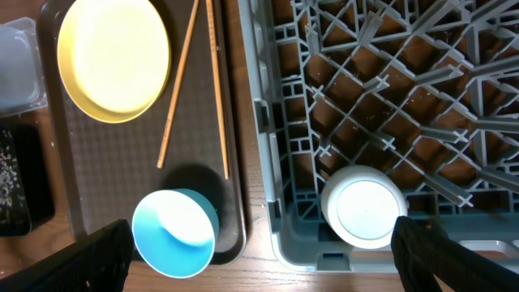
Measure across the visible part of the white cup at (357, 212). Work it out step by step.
Physical span ≈ 5.8 cm
Edges: (342, 238), (381, 173)
Apparent span = √((381 − 342)² + (238 − 173)²) = 76 px
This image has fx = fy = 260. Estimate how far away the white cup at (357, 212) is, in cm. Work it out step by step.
Depth = focal length × physical span ÷ apparent span = 260 × 5.8 ÷ 76 = 19.8 cm
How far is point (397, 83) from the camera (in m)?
0.29
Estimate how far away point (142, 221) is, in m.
0.35
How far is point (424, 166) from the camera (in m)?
0.30
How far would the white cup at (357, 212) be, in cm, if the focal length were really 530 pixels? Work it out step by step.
Depth = focal length × physical span ÷ apparent span = 530 × 5.8 ÷ 76 = 40.4 cm
